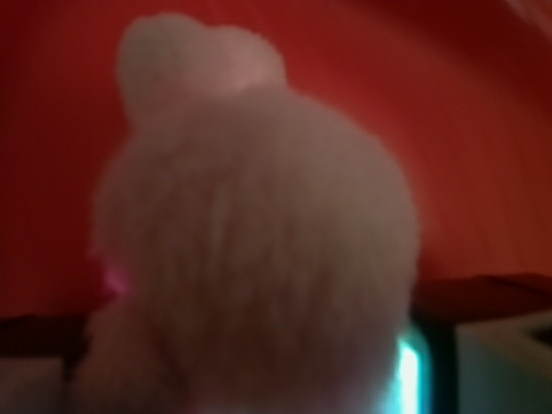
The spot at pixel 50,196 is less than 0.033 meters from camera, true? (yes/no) No.
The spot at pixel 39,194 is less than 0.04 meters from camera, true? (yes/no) No.
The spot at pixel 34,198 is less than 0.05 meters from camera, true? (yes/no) No.
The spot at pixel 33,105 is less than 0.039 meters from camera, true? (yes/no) No.
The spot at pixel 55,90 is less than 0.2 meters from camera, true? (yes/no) Yes.
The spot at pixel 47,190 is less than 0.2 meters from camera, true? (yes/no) Yes.
